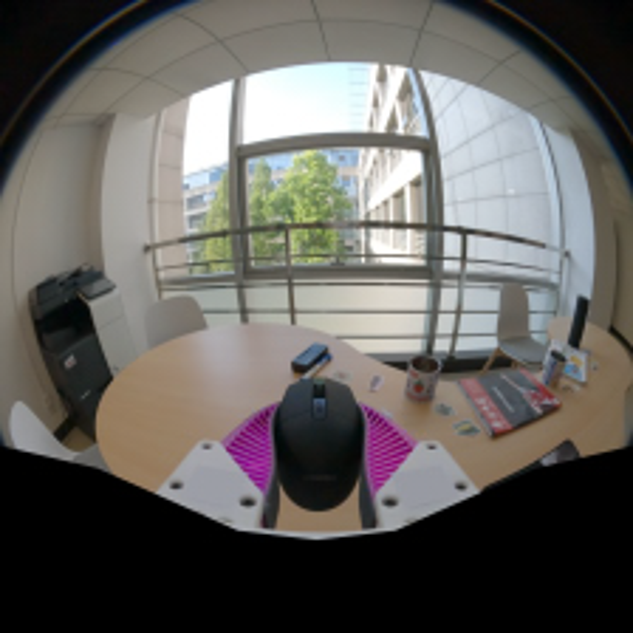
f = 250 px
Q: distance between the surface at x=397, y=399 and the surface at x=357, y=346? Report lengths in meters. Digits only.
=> 1.46
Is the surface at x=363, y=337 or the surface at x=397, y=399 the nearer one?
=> surface at x=397, y=399
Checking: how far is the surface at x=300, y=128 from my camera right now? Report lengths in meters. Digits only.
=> 1.51
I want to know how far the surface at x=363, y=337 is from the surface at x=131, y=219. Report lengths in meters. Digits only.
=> 2.25
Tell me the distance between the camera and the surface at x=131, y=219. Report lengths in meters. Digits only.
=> 1.55
